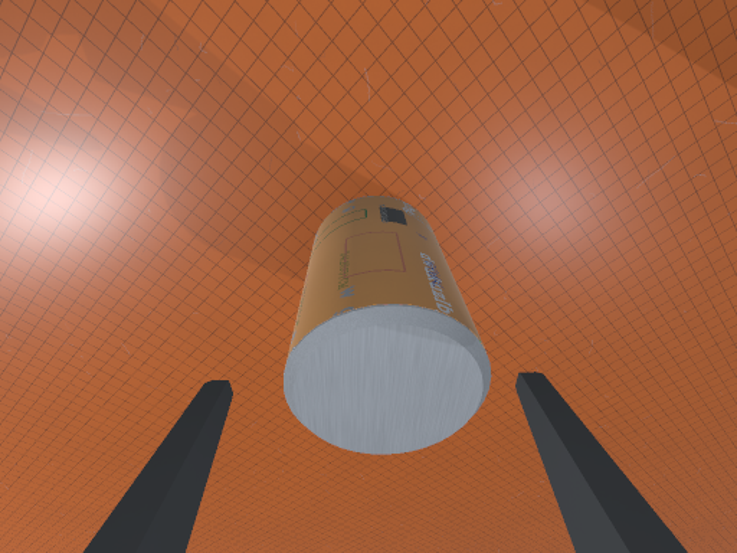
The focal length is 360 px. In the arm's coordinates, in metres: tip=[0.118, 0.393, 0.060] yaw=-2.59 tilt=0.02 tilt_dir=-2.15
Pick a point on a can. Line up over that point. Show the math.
Can: at (383, 334)
Spot straight below the gripper: (372, 358)
Error right in the picture: about 0.004 m
Error up in the picture: about 0.010 m
Picture right, in the arm's axes = (cos(yaw), sin(yaw)) = (cos(-2.59), sin(-2.59)) = (-0.852, -0.524)
Picture up, in the arm's axes = (-sin(yaw), cos(yaw)) = (0.524, -0.852)
Move = error right * picture right + error up * picture up = 0.004 * (-0.852, -0.524) + 0.010 * (0.524, -0.852) = (0.002, -0.011) m
Goal = tip + move = (0.118, 0.393) + (0.002, -0.011) = (0.120, 0.382) m
Length of the move = sqrt(0.002^2 + (-0.011)^2) = 0.011 m
Already lined up (within 0.02 m)? 0.011 < 0.02, so yes
